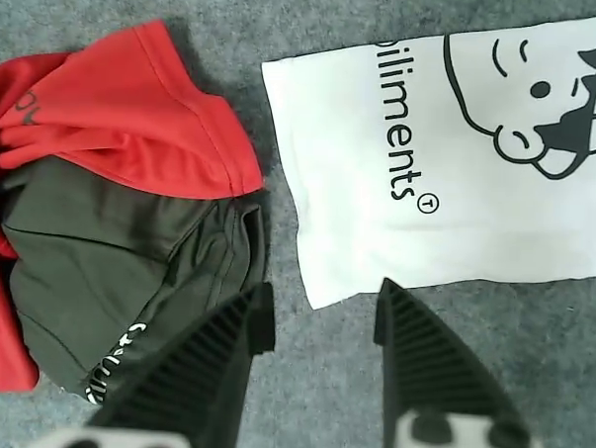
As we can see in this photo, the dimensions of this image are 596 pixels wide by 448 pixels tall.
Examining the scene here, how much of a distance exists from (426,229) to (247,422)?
162mm

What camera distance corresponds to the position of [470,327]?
0.862 feet

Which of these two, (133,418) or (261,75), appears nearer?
(133,418)

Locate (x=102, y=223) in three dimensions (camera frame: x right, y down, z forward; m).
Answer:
(-0.105, -0.001, 0.241)

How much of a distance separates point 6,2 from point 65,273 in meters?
0.181

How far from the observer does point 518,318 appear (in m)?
0.260

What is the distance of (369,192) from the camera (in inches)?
10.34

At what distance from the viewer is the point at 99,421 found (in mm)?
81

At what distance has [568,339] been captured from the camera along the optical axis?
0.257 metres

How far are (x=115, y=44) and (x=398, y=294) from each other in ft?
0.703

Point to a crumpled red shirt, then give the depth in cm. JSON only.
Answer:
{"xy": [133, 121], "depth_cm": 22.2}

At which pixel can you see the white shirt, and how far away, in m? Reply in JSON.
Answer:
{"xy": [459, 181], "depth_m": 0.257}

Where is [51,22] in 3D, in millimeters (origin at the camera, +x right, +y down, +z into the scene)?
(-153, -126, 278)

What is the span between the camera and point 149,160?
240 millimetres

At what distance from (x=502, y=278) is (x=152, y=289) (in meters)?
0.202

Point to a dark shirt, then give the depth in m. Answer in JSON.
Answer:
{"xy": [113, 270], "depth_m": 0.248}

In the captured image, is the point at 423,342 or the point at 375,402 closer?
the point at 423,342

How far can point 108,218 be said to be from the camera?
0.242 m

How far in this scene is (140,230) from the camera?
252mm

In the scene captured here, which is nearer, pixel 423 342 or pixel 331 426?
pixel 423 342
